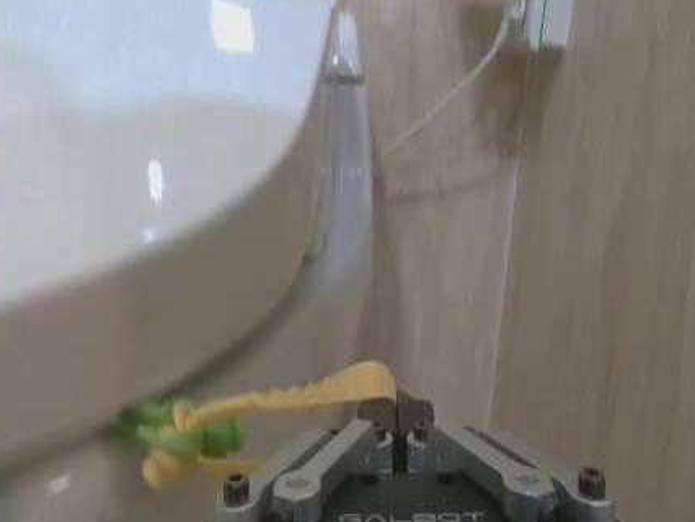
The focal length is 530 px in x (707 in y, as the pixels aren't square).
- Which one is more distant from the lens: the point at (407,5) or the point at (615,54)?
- the point at (407,5)
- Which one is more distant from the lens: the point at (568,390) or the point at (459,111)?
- the point at (459,111)
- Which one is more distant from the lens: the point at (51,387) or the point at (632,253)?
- the point at (632,253)
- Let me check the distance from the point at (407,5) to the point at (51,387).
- 23.5 inches
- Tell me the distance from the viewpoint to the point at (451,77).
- 27.6 inches
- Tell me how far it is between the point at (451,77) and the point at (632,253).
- 12.2 inches
